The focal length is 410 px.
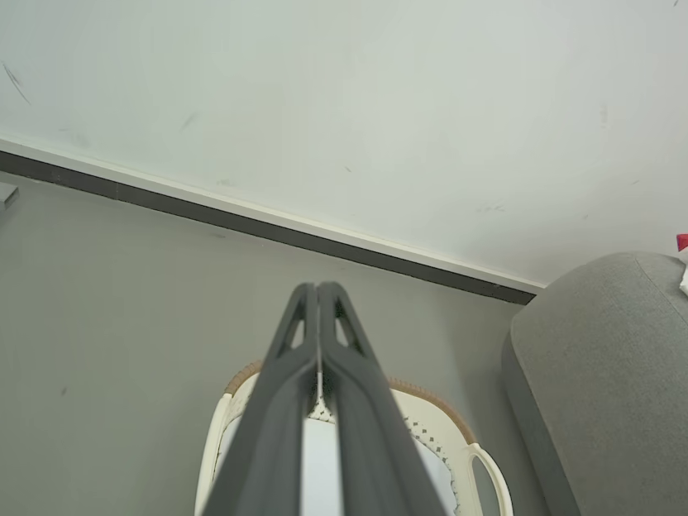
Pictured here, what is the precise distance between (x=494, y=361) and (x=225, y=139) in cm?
66.5

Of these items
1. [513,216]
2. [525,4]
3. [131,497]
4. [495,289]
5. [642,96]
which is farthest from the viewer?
[495,289]

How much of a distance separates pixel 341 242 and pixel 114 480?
562 millimetres

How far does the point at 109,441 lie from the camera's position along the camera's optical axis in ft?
1.47

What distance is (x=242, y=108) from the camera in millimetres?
641

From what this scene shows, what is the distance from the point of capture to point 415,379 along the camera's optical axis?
2.326ft

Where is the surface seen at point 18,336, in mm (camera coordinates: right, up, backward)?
(-427, -104, -485)

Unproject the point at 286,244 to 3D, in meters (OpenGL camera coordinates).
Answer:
(-0.119, 0.028, -0.830)

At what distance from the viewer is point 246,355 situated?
1.985ft

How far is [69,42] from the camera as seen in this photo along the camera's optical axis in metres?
0.55

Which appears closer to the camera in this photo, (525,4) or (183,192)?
(525,4)

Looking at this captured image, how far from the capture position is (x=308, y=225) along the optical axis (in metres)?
0.80

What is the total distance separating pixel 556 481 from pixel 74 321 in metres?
0.71

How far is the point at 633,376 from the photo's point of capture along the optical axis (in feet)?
1.66

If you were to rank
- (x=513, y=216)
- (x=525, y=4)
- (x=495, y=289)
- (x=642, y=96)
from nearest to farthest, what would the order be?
1. (x=525, y=4)
2. (x=642, y=96)
3. (x=513, y=216)
4. (x=495, y=289)

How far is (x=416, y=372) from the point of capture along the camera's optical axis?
28.40 inches

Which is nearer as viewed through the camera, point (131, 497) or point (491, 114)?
point (131, 497)

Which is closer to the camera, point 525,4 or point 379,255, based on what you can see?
point 525,4

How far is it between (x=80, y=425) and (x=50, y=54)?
0.53 m

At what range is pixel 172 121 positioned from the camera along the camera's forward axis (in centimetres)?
64.5

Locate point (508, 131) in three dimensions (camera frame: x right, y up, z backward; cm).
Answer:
(27.8, 21.5, -70.7)

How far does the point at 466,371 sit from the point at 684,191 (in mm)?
556

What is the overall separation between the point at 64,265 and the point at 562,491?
79.4cm
